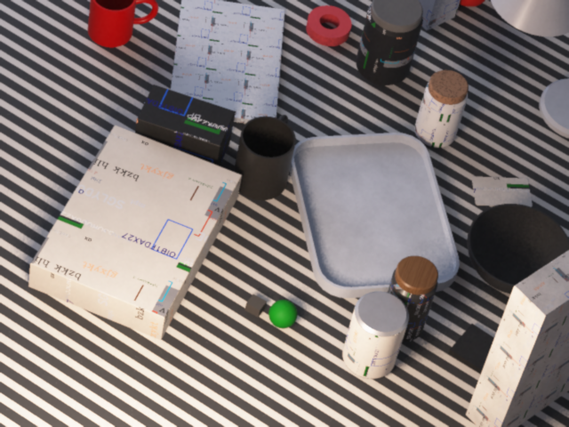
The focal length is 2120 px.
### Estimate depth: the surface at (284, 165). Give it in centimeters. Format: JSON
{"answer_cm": 303}

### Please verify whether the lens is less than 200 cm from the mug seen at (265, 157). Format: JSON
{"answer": false}

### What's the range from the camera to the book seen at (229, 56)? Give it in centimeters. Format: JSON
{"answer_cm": 323}

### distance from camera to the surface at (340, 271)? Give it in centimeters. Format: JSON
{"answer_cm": 301}

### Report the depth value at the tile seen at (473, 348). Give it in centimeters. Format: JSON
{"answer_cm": 295}

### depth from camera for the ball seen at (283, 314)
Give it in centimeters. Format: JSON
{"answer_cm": 291}

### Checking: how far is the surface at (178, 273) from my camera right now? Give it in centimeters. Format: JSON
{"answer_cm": 290}

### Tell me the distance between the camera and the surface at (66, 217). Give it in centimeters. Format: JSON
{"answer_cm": 294}

